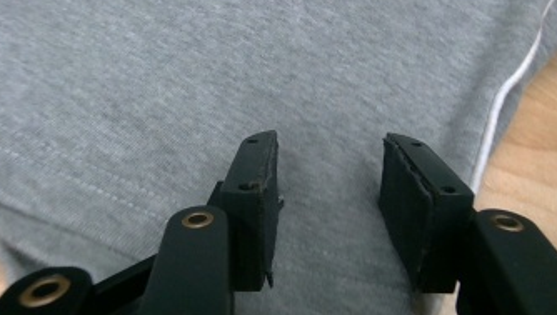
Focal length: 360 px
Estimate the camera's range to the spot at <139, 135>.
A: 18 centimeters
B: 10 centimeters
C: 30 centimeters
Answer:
B
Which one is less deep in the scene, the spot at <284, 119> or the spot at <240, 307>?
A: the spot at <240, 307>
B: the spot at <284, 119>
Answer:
A
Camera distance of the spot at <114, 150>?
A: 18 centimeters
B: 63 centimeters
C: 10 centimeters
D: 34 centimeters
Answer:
C
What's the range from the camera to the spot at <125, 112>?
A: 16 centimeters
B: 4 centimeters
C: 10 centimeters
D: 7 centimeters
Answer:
C
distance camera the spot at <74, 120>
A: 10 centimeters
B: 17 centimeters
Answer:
A
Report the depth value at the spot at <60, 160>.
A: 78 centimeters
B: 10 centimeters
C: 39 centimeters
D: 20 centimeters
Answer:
B
